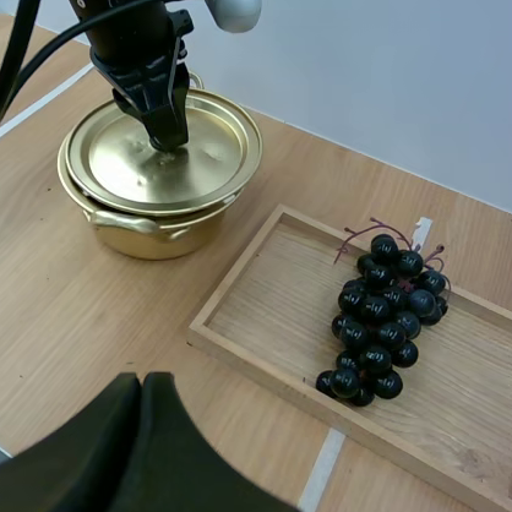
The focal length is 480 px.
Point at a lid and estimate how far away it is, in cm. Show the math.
Position in the image: (114, 163)
Opposite edges: (68, 170), (261, 140)
Span in the image = sqrt((261 - 68)^2 + (170 - 140)^2) = 195 px
True span: about 16.7 cm
Depth = focal length * true span / span in the image = 480 * 16.7 / 195 = 41.1 cm
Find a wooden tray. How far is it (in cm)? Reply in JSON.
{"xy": [470, 425], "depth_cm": 34.5}
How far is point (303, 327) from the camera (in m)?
0.387
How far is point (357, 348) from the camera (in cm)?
33.4
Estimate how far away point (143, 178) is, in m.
0.385
